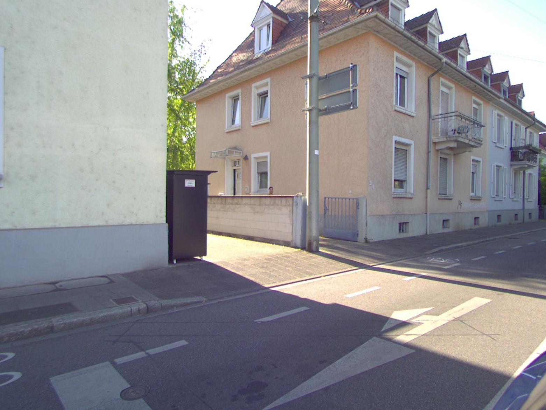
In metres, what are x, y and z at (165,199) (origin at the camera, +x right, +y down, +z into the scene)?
(-2.23, -0.11, 7.10)

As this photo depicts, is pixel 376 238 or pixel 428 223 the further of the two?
pixel 428 223

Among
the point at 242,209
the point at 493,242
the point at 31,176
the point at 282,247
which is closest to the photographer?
the point at 31,176

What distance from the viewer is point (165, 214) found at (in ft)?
24.7

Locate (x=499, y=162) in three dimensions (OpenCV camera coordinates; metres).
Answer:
(14.05, -2.52, 22.43)

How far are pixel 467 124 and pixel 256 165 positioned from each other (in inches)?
376

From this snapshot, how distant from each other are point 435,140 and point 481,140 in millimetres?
5865

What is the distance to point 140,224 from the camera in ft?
21.9

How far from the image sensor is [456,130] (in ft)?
57.4

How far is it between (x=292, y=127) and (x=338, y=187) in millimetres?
3444

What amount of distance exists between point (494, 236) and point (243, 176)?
11.3 metres

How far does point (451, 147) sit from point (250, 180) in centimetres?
979

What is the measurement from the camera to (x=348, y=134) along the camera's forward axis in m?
12.9

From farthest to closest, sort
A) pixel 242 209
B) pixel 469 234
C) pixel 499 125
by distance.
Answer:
pixel 499 125 > pixel 469 234 > pixel 242 209

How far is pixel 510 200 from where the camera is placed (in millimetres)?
24001

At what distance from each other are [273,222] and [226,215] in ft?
8.34

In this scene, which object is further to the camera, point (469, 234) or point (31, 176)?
point (469, 234)

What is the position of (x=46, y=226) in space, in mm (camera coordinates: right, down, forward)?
(-3790, 349, 5606)

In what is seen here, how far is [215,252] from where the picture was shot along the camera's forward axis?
8.66 m

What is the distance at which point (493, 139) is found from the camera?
2149cm

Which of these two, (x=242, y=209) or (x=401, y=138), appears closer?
(x=242, y=209)

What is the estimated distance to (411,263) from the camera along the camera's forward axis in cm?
884

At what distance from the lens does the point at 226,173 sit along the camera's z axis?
1847 cm
